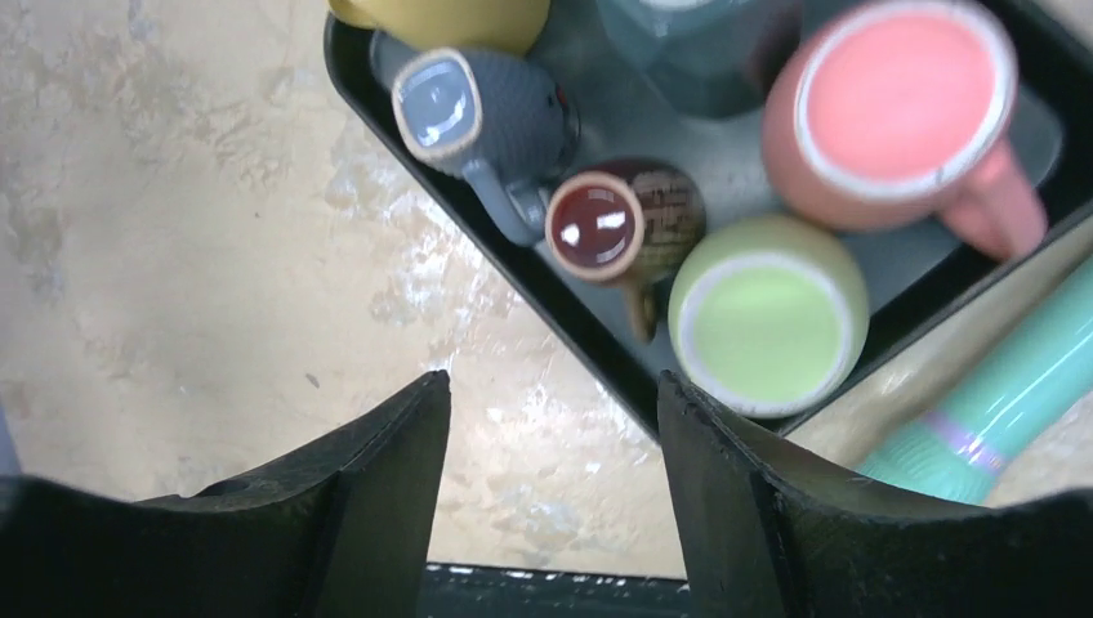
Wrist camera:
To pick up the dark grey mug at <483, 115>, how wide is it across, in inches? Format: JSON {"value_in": 3.5}
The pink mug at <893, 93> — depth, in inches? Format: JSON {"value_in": 6.4}
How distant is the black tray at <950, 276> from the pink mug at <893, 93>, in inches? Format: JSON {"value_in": 4.8}
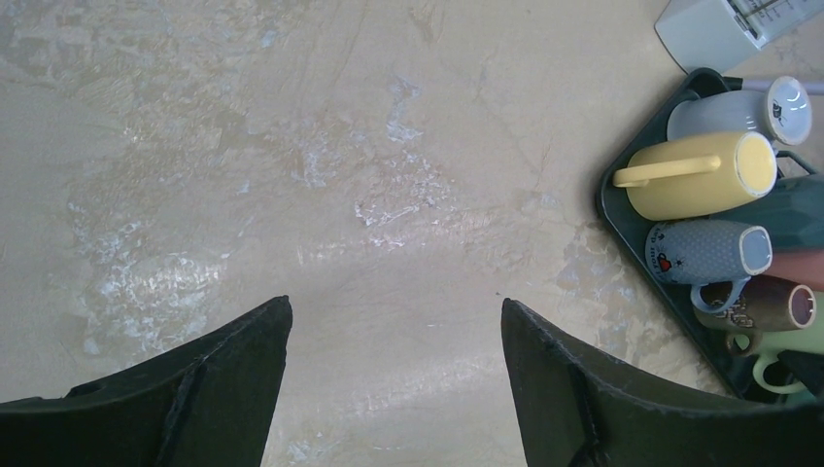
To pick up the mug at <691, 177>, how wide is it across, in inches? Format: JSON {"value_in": 2.9}
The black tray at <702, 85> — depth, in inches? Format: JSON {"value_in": 18.6}
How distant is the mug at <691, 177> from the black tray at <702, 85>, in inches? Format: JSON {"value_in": 6.9}
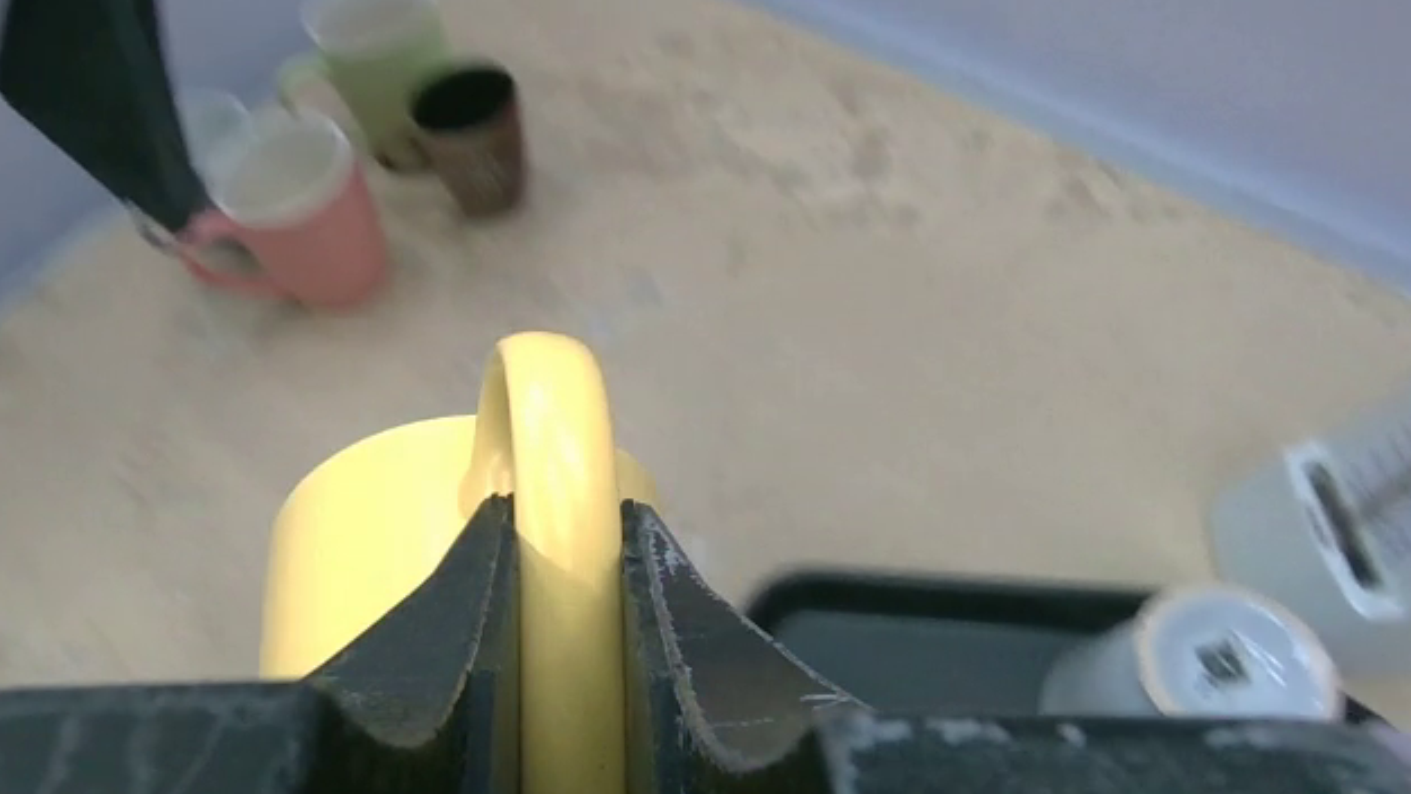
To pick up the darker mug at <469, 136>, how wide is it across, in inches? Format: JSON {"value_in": 2.2}
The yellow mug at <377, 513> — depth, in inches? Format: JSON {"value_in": 6.5}
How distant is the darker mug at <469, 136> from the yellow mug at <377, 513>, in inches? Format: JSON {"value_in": 17.3}
